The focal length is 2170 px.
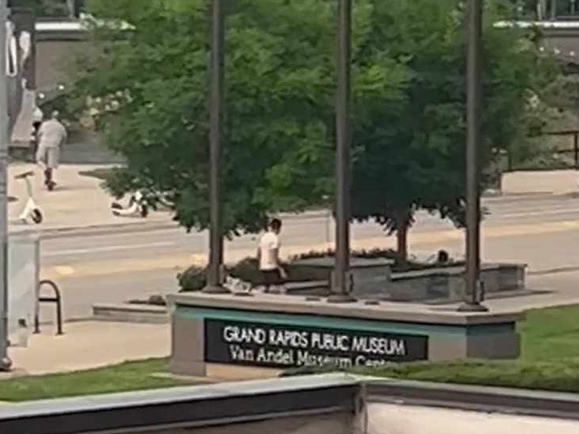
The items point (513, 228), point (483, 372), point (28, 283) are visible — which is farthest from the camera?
point (513, 228)

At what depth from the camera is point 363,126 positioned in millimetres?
30603

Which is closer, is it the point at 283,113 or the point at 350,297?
the point at 350,297

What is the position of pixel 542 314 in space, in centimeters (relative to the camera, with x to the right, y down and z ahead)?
(312, 121, 2673)

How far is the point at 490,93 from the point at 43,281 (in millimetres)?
7302

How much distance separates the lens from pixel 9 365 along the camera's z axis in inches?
926

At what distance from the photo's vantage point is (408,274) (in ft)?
104

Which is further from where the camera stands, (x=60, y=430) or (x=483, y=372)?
(x=483, y=372)

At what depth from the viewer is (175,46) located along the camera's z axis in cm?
3013

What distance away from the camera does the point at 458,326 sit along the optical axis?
18.5 metres

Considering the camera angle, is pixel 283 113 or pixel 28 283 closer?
pixel 28 283

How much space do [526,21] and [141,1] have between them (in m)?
10.1

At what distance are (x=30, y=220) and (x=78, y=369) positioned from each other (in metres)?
20.2

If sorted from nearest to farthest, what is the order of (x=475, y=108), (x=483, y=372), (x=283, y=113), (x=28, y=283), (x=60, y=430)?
(x=60, y=430), (x=483, y=372), (x=475, y=108), (x=28, y=283), (x=283, y=113)

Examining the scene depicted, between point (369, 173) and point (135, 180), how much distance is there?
339cm

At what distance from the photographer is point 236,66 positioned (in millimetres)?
29868

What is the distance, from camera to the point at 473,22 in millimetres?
18142

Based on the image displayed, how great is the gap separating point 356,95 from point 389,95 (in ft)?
1.61

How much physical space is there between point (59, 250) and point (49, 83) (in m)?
38.9

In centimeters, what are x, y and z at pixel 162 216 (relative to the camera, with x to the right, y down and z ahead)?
(-290, -2, 4958)

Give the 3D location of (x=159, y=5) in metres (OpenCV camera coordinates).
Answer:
(-1.81, -2.94, 30.34)

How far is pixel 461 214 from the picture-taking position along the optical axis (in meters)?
32.7

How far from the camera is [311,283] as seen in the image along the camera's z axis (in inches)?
1178
